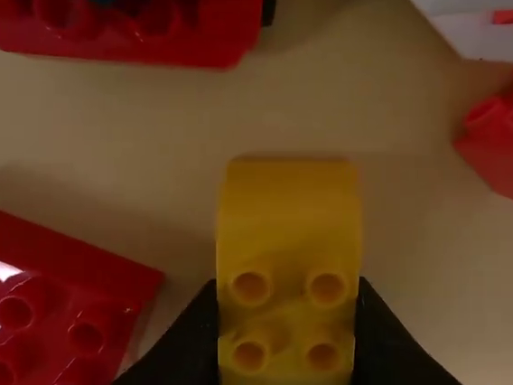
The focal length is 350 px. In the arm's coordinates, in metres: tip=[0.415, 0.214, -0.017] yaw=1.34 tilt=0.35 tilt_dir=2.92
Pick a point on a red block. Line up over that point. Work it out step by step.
Red block: at (64, 301)
Going straight down, the gripper lands at: (279, 299)
Error right in the picture ≈ -0.050 m
Error up in the picture ≈ 0.005 m
Picture right, in the arm's axes = (cos(yaw), sin(yaw)) = (cos(1.34), sin(1.34)) = (0.229, 0.973)
Picture up, in the arm's axes = (-sin(yaw), cos(yaw)) = (-0.973, 0.229)
Move = error right * picture right + error up * picture up = -0.050 * (0.229, 0.973) + 0.005 * (-0.973, 0.229) = (-0.016, -0.048) m
New position = tip + move = (0.415, 0.214) + (-0.016, -0.048) = (0.399, 0.166) m
Length of the move = sqrt((-0.016)^2 + (-0.048)^2) = 0.051 m
Lined up already (within 0.02 m)? 0.051 >= 0.02, so no
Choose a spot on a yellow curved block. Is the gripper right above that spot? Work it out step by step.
Yellow curved block: at (289, 242)
Going straight down, the gripper lands at: (279, 299)
Error right in the picture ≈ 0.002 m
Error up in the picture ≈ 0.020 m
Picture right, in the arm's axes = (cos(yaw), sin(yaw)) = (cos(1.34), sin(1.34)) = (0.229, 0.973)
Picture up, in the arm's axes = (-sin(yaw), cos(yaw)) = (-0.973, 0.229)
Move = error right * picture right + error up * picture up = 0.002 * (0.229, 0.973) + 0.020 * (-0.973, 0.229) = (-0.019, 0.007) m
New position = tip + move = (0.415, 0.214) + (-0.019, 0.007) = (0.396, 0.221) m
Length of the move = sqrt((-0.019)^2 + 0.007^2) = 0.02025 m
Lined up (within 0.02 m)? 0.02025 >= 0.02, so no
